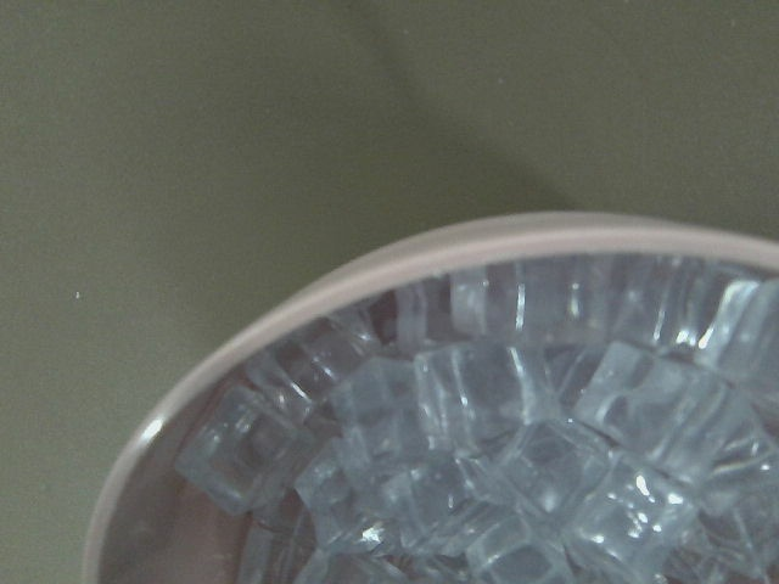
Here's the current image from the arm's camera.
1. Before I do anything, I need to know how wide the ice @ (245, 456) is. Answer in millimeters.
26 mm
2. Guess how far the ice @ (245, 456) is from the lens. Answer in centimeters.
13.5 cm
